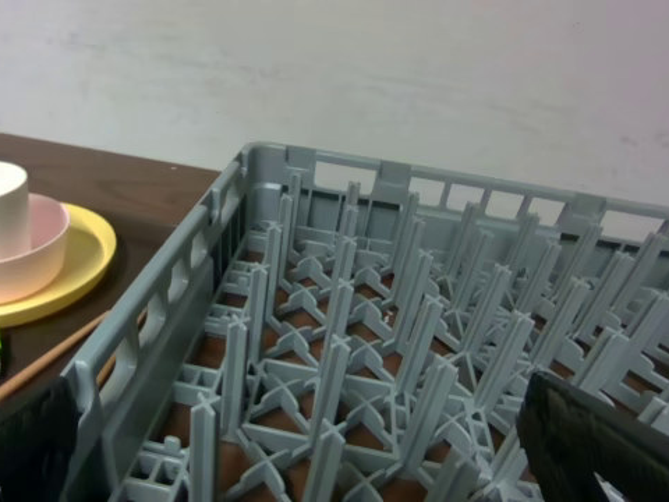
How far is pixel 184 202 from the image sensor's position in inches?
20.53

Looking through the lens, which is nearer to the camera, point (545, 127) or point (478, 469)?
point (478, 469)

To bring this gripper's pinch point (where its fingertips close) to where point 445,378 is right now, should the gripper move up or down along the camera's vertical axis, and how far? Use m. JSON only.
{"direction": "down", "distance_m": 0.030}

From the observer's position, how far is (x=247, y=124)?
578 millimetres

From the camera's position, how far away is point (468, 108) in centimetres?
54.4

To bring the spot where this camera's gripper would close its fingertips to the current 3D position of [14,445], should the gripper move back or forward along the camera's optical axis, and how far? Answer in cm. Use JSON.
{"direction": "back", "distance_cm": 2.3}

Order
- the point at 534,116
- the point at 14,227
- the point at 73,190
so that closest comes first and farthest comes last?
the point at 14,227
the point at 73,190
the point at 534,116

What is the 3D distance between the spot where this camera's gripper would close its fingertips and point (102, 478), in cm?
16.5

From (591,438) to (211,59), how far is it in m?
0.570

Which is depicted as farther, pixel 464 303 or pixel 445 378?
pixel 464 303

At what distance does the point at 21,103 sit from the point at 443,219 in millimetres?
590

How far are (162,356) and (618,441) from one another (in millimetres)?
239

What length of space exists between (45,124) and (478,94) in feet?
1.903

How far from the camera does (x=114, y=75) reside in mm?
562

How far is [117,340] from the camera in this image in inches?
7.84

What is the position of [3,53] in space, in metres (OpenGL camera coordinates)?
(-0.445, 0.266, -0.561)

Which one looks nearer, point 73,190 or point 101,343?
point 101,343

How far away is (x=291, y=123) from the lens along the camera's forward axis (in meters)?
0.571

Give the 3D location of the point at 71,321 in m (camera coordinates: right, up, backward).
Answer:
(-0.200, -0.054, -0.325)

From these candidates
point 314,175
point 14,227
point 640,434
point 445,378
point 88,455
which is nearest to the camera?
point 640,434

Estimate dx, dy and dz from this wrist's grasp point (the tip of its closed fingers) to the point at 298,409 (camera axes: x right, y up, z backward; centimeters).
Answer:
(-1.3, -6.5, -18.8)

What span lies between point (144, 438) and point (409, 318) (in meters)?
0.202

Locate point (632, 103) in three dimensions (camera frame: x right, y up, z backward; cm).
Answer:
(32.6, 16.2, -52.8)

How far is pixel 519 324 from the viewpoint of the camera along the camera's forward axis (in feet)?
0.911

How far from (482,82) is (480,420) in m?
0.383

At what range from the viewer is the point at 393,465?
10.38 inches

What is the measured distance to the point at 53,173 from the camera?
20.93 inches
